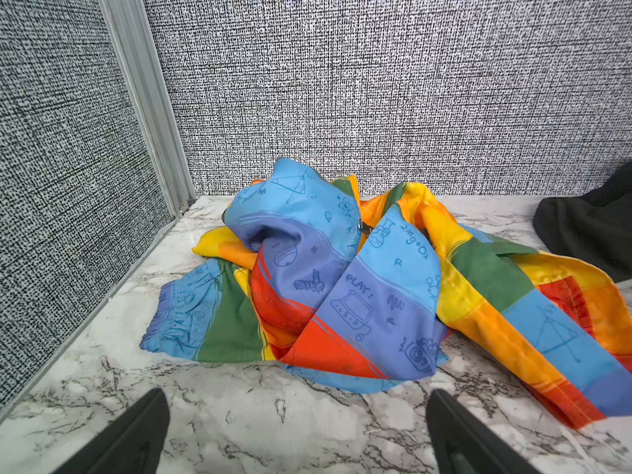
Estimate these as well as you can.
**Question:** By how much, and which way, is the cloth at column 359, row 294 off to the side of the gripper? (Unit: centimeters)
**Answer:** 4.7 cm to the right

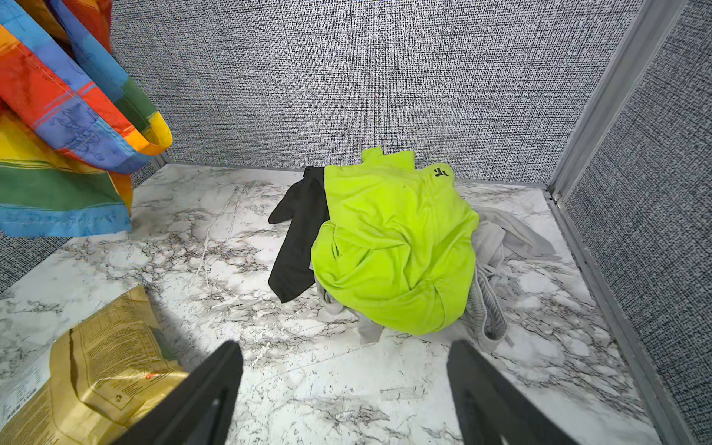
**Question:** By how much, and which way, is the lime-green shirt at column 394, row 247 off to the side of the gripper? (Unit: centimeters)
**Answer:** 7.5 cm to the right

